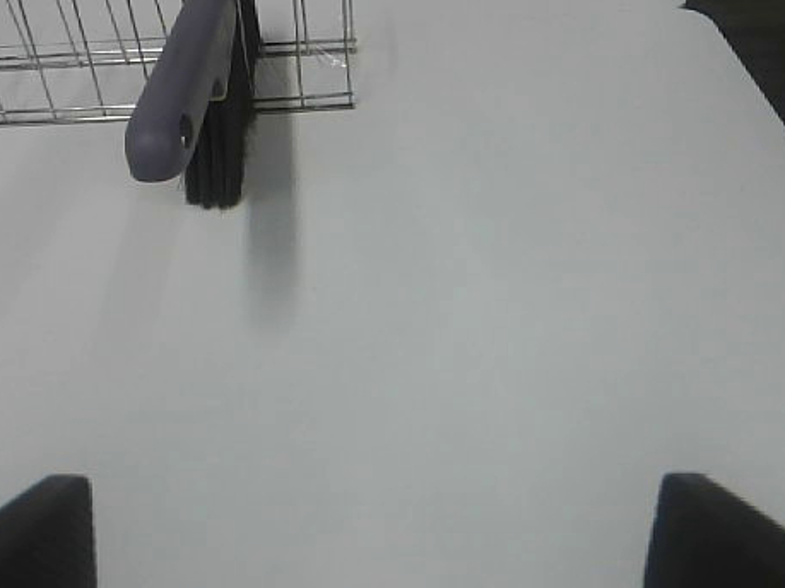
To be in line with the brush at pixel (192, 70), the fingertips should slide 9 centimetres to the left.
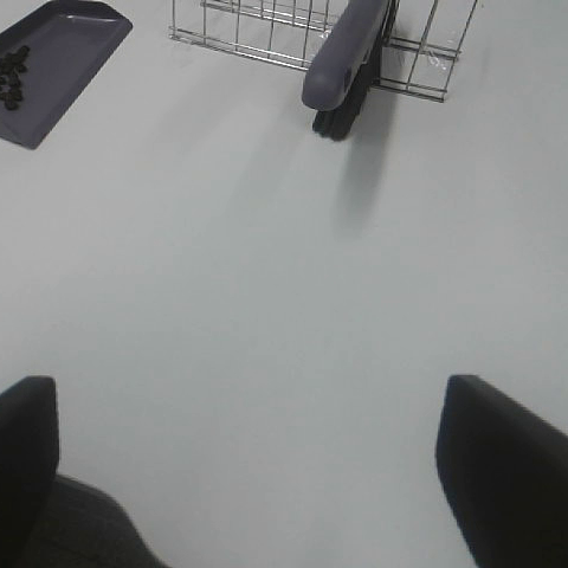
To be in line with the brush at pixel (348, 52), the fingertips should slide 8 centimetres to the right.
